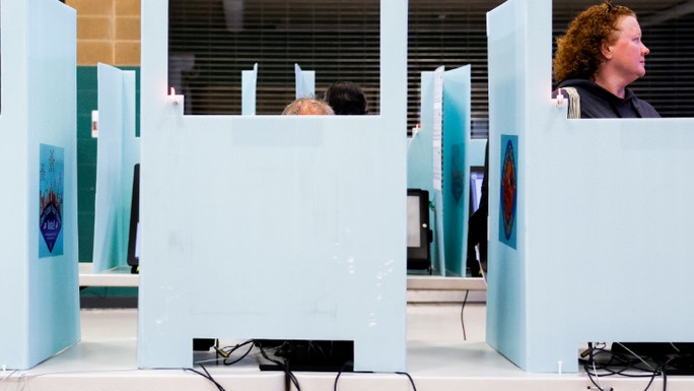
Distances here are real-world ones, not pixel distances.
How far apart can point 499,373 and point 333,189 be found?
1.42 feet

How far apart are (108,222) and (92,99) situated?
2.94 metres

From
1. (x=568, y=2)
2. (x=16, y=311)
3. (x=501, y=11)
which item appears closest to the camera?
(x=16, y=311)

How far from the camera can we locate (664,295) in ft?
5.97

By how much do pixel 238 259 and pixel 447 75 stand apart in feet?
5.87

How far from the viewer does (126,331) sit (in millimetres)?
2242

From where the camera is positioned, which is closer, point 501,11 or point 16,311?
point 16,311

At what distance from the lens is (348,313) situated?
5.71ft

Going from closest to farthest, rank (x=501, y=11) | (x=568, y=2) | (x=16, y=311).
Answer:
(x=16, y=311) < (x=501, y=11) < (x=568, y=2)

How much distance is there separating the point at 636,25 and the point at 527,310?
86cm

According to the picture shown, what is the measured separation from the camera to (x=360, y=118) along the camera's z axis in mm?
1712

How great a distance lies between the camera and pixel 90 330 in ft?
7.39

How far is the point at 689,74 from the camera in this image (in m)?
7.19

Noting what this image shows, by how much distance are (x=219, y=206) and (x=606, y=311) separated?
0.69 metres

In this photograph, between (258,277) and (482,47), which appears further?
(482,47)

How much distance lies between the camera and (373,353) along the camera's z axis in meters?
1.75

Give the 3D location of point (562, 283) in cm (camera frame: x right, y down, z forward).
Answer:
(37, 15, 180)

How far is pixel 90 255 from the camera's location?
19.9 ft

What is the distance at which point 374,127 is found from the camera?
1.73 m

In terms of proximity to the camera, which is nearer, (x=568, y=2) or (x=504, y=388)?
(x=504, y=388)

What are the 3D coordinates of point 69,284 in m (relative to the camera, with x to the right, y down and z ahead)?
(-0.55, 0.18, 1.98)

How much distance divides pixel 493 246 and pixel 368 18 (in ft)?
16.8

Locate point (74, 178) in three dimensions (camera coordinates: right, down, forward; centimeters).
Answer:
(-54, -3, 201)
